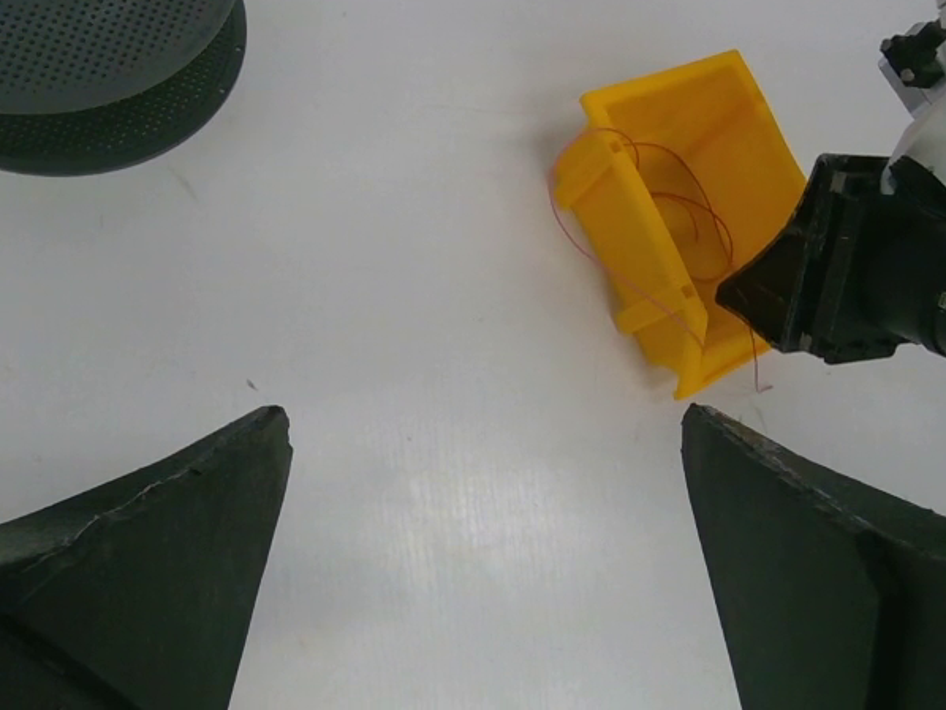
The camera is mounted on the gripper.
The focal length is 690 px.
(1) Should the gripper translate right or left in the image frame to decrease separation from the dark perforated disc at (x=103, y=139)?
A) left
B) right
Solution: A
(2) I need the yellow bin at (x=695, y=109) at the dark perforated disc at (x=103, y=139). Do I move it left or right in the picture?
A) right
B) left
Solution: B
